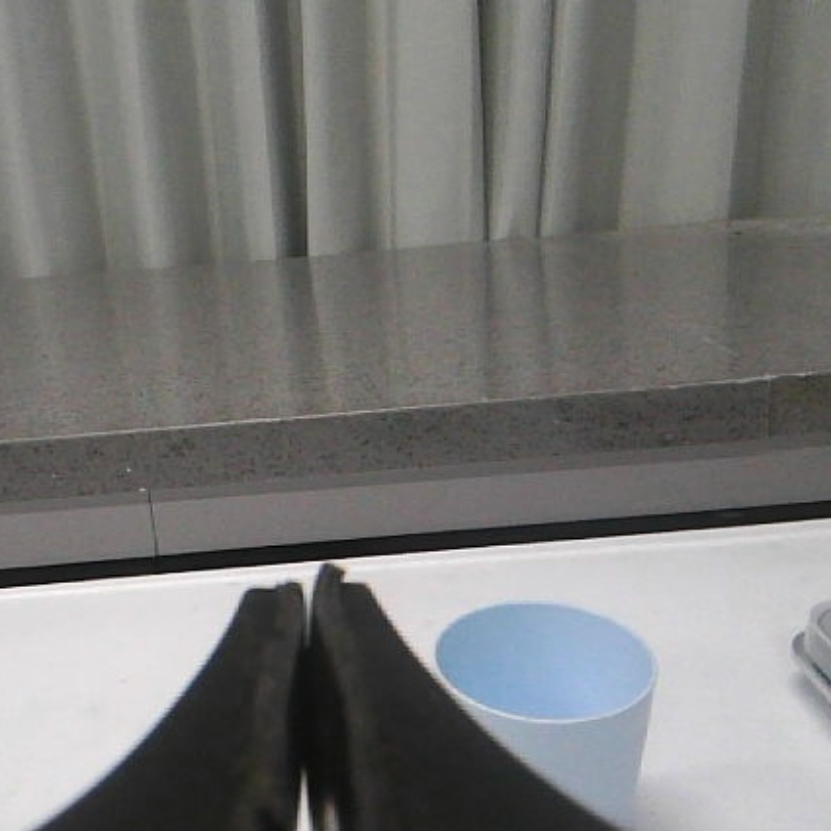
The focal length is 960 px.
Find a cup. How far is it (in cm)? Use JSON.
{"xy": [554, 689], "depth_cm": 37.2}
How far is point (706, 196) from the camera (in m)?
1.17
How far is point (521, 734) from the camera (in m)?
0.32
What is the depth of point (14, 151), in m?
1.08
